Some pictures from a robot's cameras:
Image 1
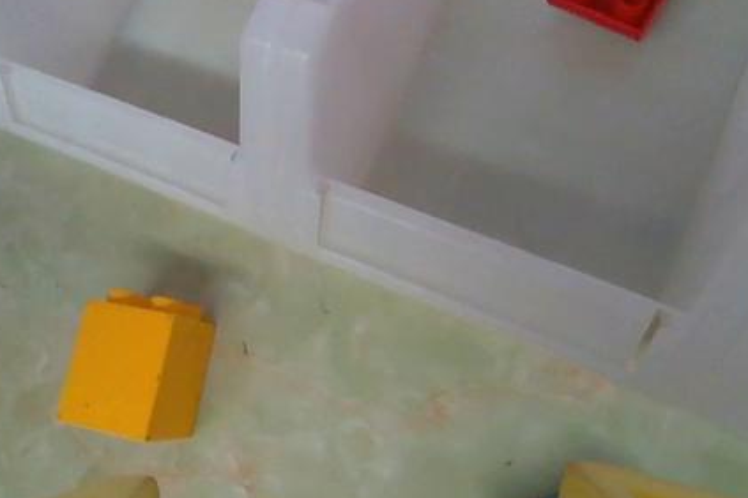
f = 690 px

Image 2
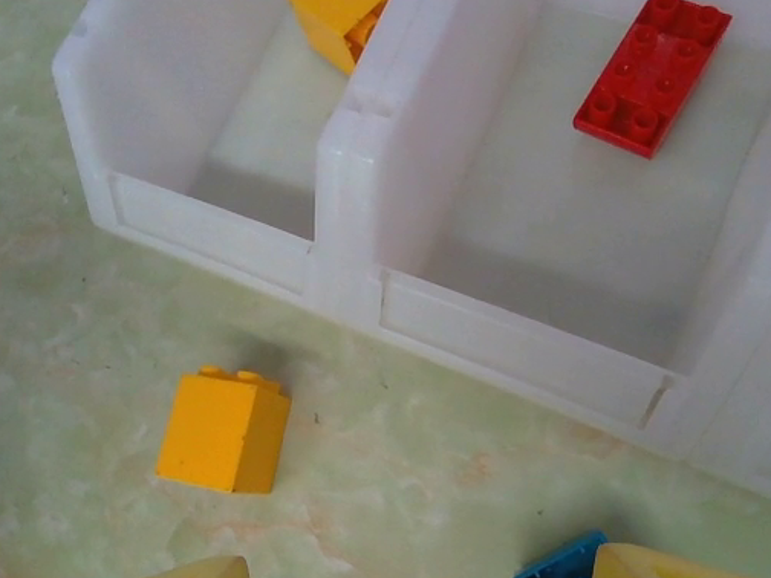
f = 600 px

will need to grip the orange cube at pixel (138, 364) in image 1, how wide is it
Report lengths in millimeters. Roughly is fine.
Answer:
43 mm
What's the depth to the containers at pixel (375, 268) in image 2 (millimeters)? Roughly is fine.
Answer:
194 mm
